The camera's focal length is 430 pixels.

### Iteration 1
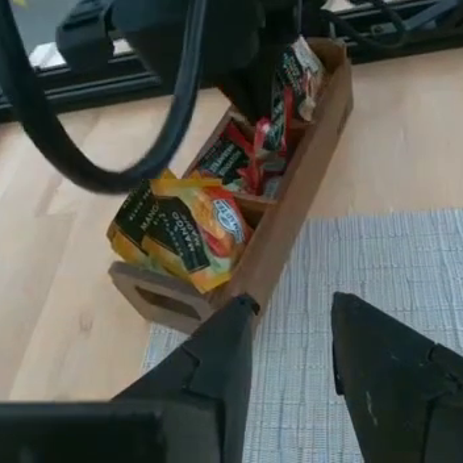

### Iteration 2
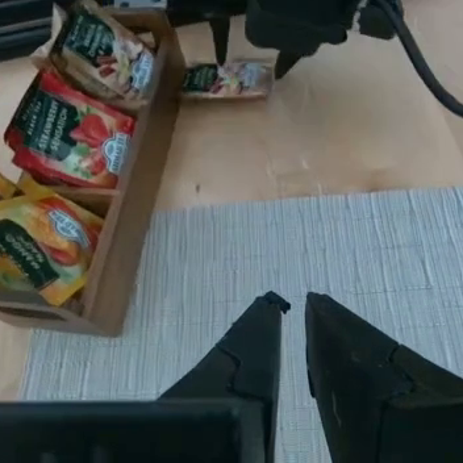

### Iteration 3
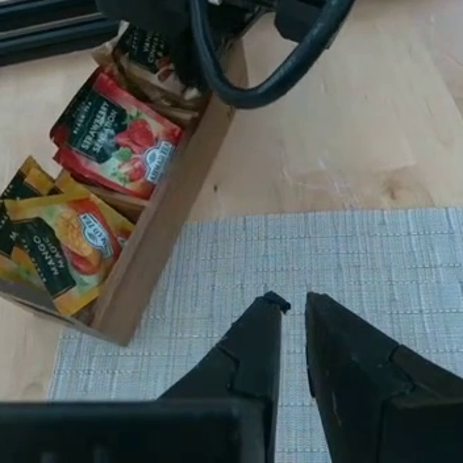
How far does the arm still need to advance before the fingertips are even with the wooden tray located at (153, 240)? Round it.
16 cm
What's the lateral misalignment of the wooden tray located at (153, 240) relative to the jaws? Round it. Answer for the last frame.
Left: 7 cm
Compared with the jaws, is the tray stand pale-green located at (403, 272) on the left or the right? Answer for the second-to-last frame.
Right
